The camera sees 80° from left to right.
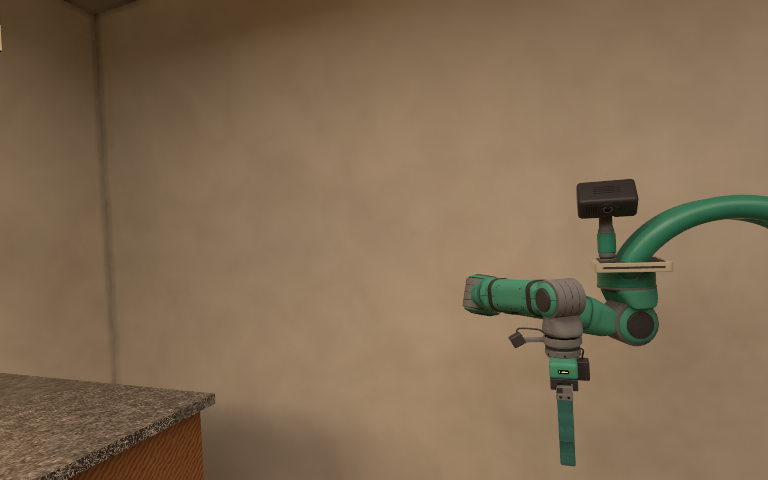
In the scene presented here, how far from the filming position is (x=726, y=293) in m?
1.729

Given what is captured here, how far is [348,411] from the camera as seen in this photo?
2.321 m

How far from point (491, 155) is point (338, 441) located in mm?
1603

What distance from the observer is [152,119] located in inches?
107.70

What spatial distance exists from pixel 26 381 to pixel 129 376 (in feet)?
2.639

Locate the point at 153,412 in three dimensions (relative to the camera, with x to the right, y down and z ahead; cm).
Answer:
(-81.2, 60.8, 161.8)

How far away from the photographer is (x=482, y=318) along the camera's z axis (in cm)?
206.3

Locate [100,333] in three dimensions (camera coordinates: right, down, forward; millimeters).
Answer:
(-1747, 576, 2830)

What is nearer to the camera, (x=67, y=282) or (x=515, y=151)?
(x=515, y=151)

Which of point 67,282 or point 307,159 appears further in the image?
point 67,282

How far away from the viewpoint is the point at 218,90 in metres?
2.554

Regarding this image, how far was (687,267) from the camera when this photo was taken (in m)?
1.772

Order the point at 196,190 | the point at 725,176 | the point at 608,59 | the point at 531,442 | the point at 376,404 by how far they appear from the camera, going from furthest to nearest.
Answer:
the point at 196,190 → the point at 376,404 → the point at 531,442 → the point at 608,59 → the point at 725,176

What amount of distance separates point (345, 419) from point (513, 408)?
841 millimetres

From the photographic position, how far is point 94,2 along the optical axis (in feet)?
9.019

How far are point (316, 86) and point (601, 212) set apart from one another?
1586 mm

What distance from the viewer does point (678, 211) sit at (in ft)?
3.892

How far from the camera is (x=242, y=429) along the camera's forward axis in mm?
2565

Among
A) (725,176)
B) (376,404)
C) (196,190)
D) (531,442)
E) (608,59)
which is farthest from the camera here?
(196,190)

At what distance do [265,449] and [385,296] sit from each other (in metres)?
1.127

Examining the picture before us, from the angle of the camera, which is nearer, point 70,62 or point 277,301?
point 277,301

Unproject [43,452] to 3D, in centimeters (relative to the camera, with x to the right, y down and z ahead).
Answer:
(-99.4, 62.1, 134.2)

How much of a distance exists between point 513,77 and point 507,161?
1.182 ft
